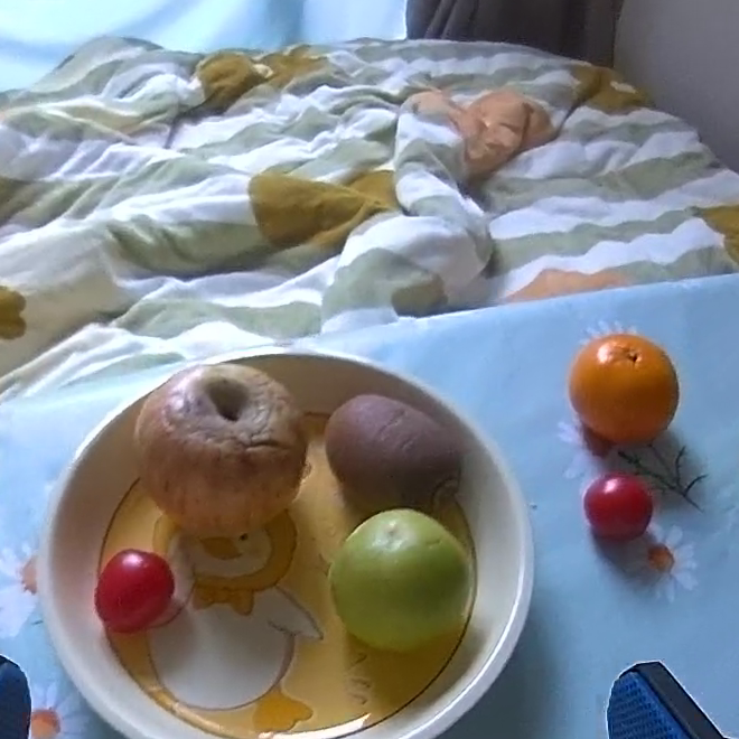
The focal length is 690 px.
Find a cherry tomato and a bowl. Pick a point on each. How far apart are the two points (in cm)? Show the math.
Cherry tomato: pixel (137, 586), depth ≈ 26.1 cm
Bowl: pixel (255, 688), depth ≈ 26.0 cm
Offset across the image ≈ 6.1 cm
Depth offset = 26.1 − 26.0 = 0.1 cm
Straight-line distance = √(offset across the image² + depth offset²) = √(6.1² + 0.1²) = 6.1 cm
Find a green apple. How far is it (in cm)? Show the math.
Position in the image: (398, 581)
Edges: (334, 606), (466, 552)
Apparent size = √((466 − 334)² + (606 − 552)²) = 143 px
Physical size ≈ 5.2 cm
Depth = focal length × physical size / apparent size = 690 × 5.2 / 143 = 25.1 cm
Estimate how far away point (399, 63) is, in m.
1.068
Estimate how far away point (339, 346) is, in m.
0.388
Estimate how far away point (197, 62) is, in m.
1.043
